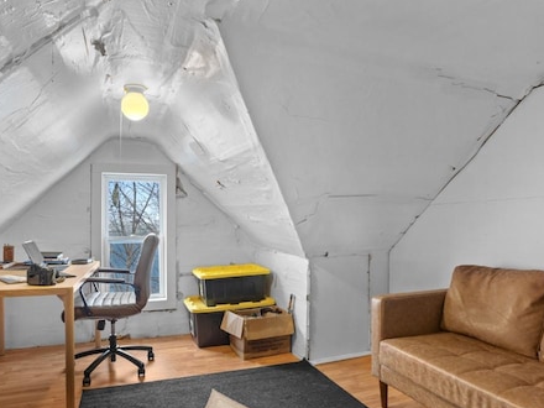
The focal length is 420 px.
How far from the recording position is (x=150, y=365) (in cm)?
330

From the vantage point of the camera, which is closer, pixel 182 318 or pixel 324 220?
pixel 324 220

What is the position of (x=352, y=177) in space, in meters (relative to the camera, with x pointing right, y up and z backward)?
(0.54, 0.17, -2.81)

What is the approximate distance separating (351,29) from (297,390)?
2193 mm

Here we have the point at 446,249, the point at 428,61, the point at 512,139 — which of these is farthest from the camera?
the point at 446,249

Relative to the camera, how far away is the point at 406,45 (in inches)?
77.6

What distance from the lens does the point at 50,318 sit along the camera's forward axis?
151 inches

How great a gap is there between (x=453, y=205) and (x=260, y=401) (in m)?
1.88

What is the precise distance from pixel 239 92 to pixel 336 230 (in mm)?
1456

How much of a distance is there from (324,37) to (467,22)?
601 mm

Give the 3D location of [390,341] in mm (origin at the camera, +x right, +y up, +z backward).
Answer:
(688, -803, -2419)

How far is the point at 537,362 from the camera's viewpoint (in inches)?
80.2

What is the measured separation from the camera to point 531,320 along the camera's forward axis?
216 centimetres

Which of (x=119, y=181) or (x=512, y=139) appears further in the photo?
(x=119, y=181)

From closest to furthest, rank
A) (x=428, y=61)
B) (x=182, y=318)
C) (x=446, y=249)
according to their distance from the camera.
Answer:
(x=428, y=61)
(x=446, y=249)
(x=182, y=318)

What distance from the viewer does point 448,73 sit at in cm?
222

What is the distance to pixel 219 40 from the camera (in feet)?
6.26

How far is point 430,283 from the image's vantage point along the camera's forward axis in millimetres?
3158

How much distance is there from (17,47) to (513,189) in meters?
2.62

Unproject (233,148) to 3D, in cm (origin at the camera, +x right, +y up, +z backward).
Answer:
(-25, 36, -280)

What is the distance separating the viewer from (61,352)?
11.9 ft

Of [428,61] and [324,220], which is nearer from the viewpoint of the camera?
[428,61]

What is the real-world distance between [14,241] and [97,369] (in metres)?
1.44
